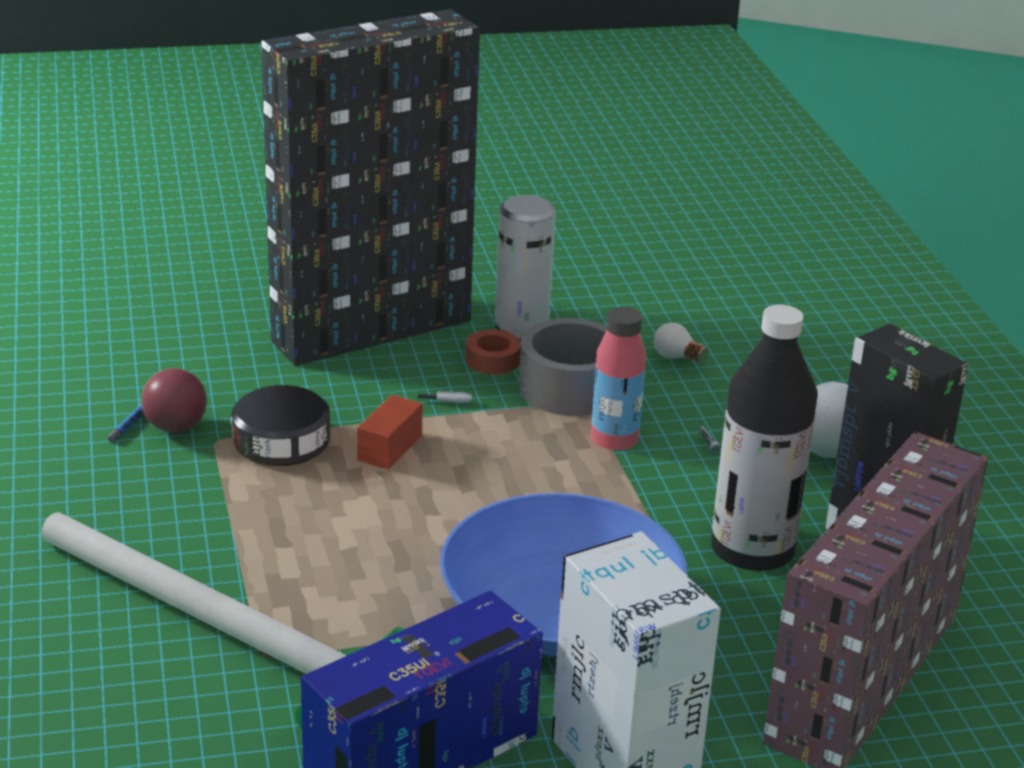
Of pixel (992, 77) and the plug near (448, 397), which is a longer way from the camera?
Pixel (992, 77).
What's the camera's distance to the box near (632, 659)?
1.17 metres.
Does pixel (614, 668) fall at a range of less than 0.75 metres from the camera?
No.
From where the camera stands, is pixel (915, 367) or pixel (1012, 455) closer?
Pixel (915, 367).
Roughly how far is the can near (280, 425) from the box near (632, 659) in the actual scene?
0.51 metres.
Identify whichever of pixel (730, 419) and pixel (485, 417) lies farther from the camera.
Pixel (485, 417).
